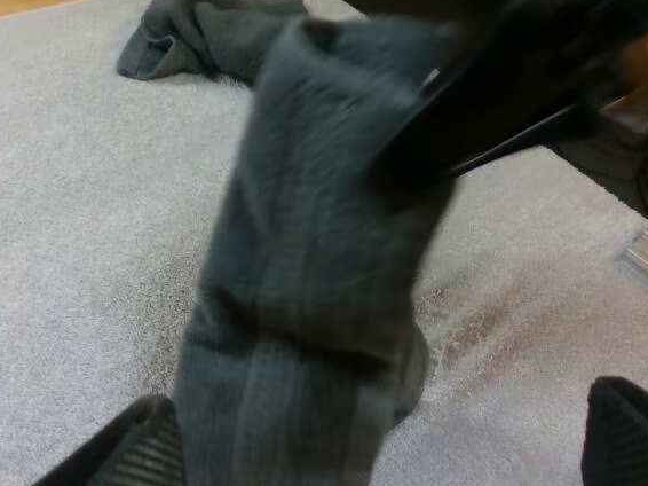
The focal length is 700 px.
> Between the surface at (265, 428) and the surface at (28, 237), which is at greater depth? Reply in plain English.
Depth comparison of the surface at (265, 428) and the surface at (28, 237): the farther is the surface at (28, 237).
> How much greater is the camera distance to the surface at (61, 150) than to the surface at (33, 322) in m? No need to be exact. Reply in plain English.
The camera's distance to the surface at (61, 150) is greater than its distance to the surface at (33, 322) by 0.10 meters.
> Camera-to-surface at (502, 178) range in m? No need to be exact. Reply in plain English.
The surface at (502, 178) appears at a camera distance of 0.64 meters.
